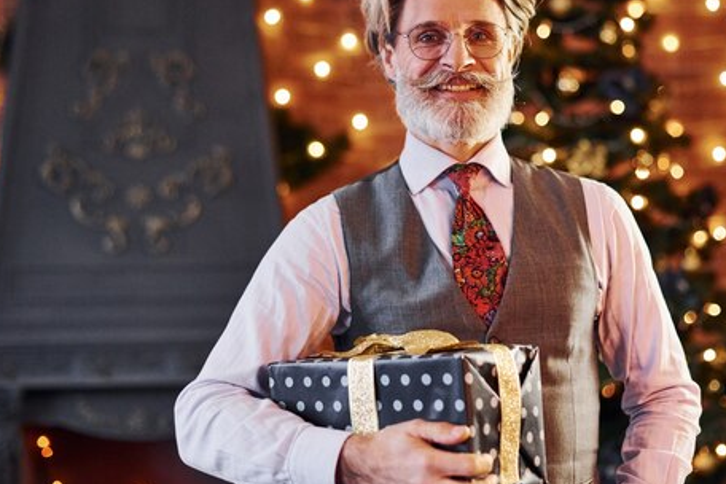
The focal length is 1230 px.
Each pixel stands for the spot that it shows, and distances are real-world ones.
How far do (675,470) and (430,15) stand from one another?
691 mm

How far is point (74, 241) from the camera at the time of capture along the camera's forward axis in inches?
154

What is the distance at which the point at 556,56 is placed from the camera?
3.63 meters

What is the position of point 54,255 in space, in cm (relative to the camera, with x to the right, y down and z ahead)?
(-97, 4, 392)

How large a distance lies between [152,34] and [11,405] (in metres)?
1.25

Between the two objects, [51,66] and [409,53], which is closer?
[409,53]

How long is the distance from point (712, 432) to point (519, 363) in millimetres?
2437

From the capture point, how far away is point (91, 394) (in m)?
3.94

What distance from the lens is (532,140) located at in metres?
3.61

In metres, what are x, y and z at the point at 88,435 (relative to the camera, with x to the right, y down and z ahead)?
(-0.94, 0.66, 4.24)

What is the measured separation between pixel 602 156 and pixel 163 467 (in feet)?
5.99

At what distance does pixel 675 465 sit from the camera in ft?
5.41

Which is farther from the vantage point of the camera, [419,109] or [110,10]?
[110,10]

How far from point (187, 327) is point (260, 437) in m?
2.48

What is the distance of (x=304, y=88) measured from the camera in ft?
14.3

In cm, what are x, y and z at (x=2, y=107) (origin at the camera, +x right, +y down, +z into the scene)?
(-125, -47, 428)

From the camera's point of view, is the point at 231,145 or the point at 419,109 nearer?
the point at 419,109

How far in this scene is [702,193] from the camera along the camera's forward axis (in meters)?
3.85

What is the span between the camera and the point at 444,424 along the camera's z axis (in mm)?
1276

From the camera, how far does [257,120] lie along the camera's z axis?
396 centimetres

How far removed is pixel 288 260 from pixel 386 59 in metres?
0.35
